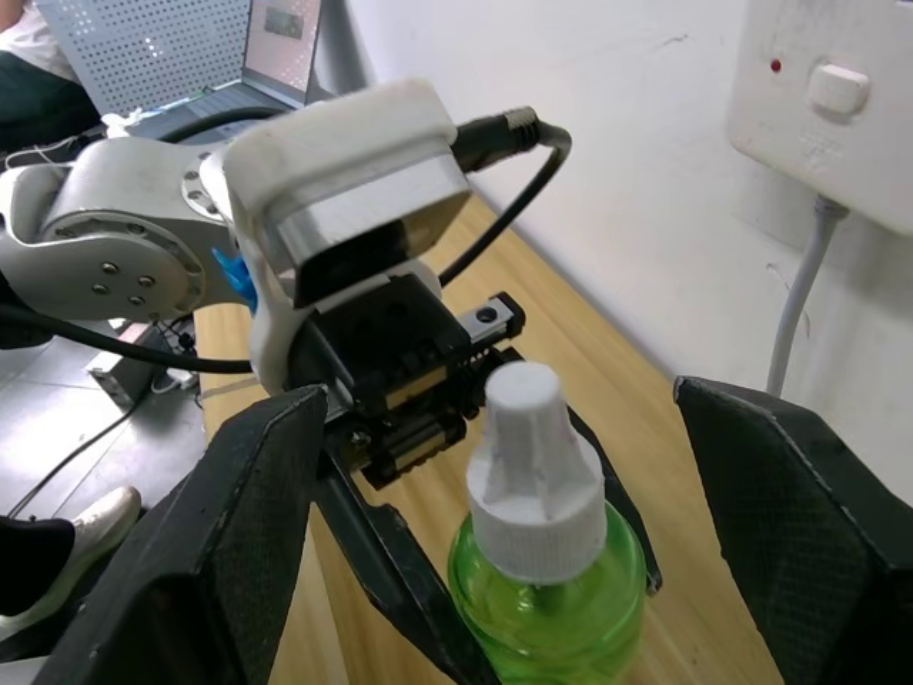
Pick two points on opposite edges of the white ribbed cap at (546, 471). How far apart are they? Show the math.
True size ≈ 2.6 cm
Opposite edges: (469, 479), (599, 467)
Size in the image = √((599 − 469)² + (479 − 467)²) = 131 px
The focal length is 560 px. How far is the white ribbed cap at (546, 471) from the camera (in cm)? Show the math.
Depth = focal length × true size / size in the image = 560 × 2.6 / 131 = 11.1 cm
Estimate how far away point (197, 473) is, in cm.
7.0
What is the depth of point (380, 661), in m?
0.26
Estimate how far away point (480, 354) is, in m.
0.16
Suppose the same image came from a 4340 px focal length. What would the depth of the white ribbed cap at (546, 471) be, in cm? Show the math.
Depth = focal length × true size / size in the image = 4340 × 2.6 / 131 = 86.1 cm
